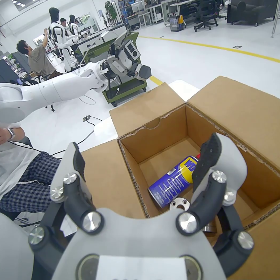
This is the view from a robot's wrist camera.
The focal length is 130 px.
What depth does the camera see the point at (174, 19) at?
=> About 3.24 metres from the camera.
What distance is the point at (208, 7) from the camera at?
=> Depth: 2.65 metres.
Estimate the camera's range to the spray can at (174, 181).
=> That's 0.34 metres.
